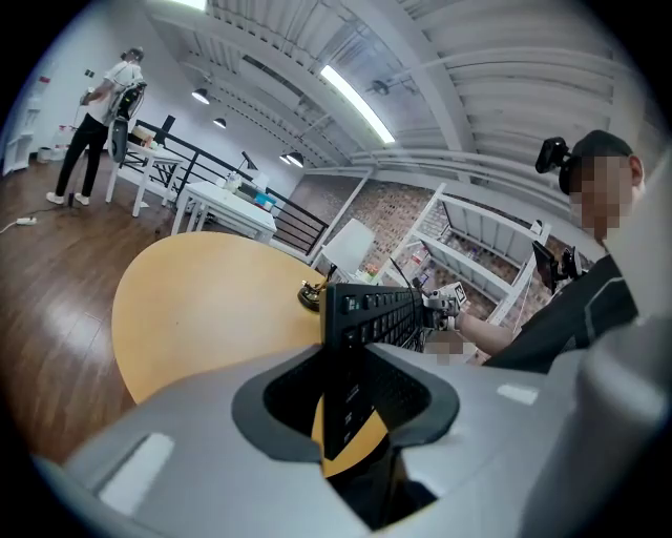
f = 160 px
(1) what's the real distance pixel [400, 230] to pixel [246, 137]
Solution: 5.55 m.
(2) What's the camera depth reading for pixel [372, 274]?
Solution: 1.75 m.
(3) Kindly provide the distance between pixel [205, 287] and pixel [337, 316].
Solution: 0.46 m.
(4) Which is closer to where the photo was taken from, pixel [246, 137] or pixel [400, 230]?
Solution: Pixel [400, 230].
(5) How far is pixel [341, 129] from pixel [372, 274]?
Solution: 3.22 m.
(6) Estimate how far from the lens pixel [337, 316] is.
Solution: 0.10 m.
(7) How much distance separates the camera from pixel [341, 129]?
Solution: 2.77 m.
